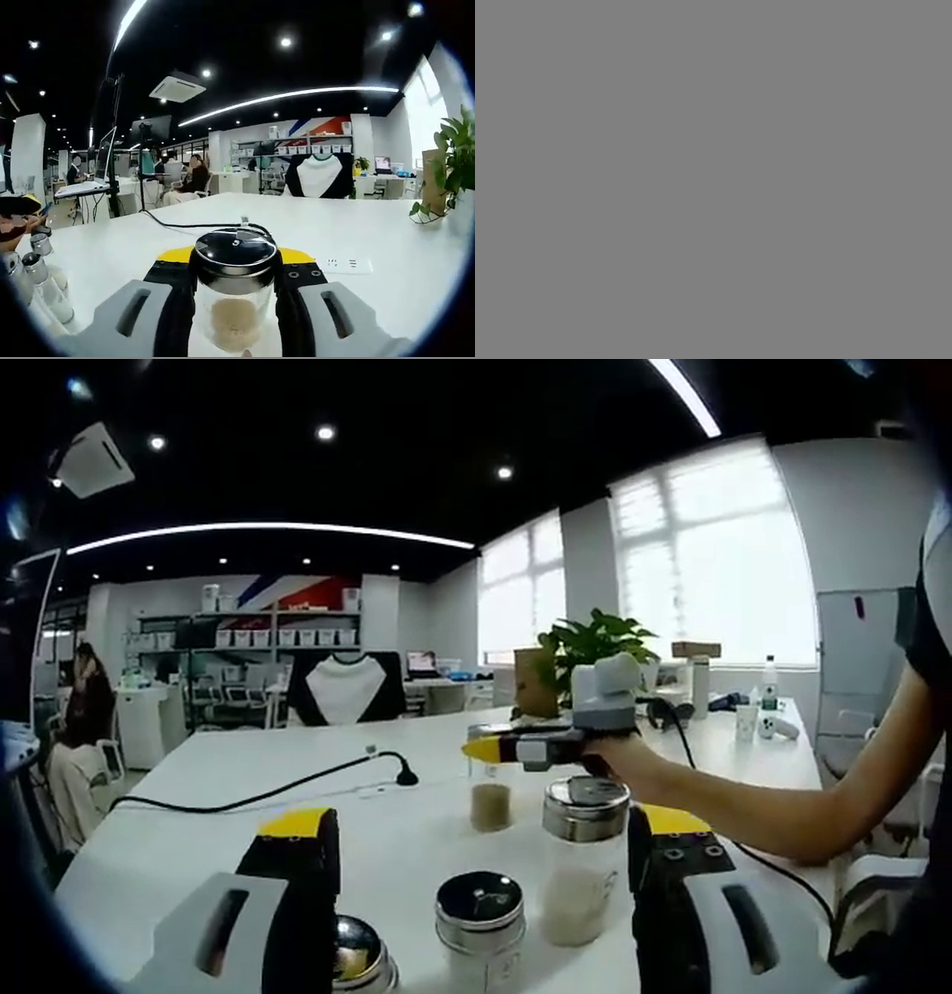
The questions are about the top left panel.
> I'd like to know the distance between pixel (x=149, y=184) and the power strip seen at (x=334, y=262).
2.10 metres
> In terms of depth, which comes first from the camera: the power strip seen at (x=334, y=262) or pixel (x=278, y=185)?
The power strip seen at (x=334, y=262)
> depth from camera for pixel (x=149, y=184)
1.85 metres
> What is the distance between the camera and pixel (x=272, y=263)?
0.09 metres
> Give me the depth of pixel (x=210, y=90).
3.51 metres
